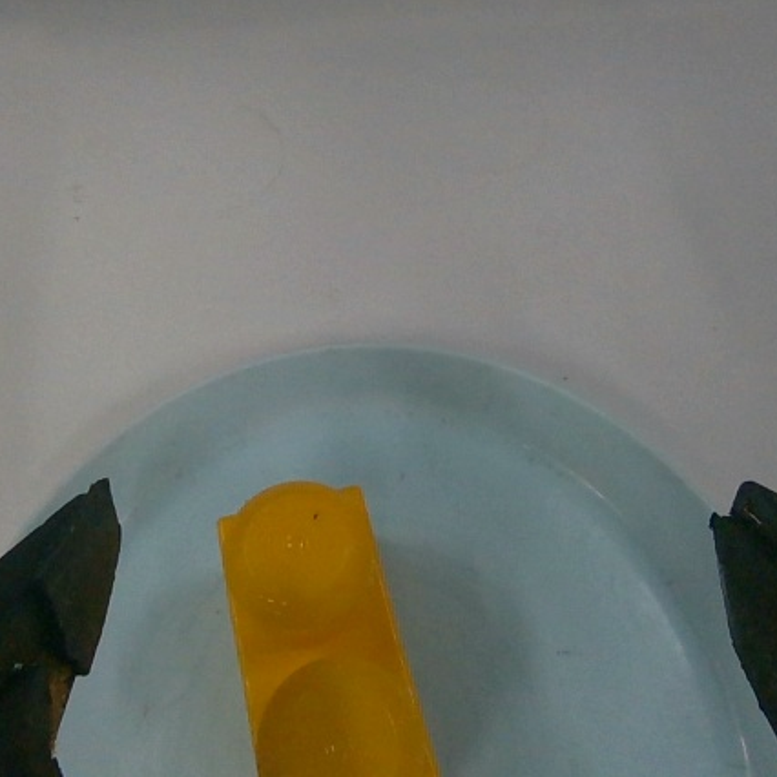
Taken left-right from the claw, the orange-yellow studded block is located 0.014 m left.
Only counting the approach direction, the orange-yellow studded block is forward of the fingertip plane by 0.010 m.
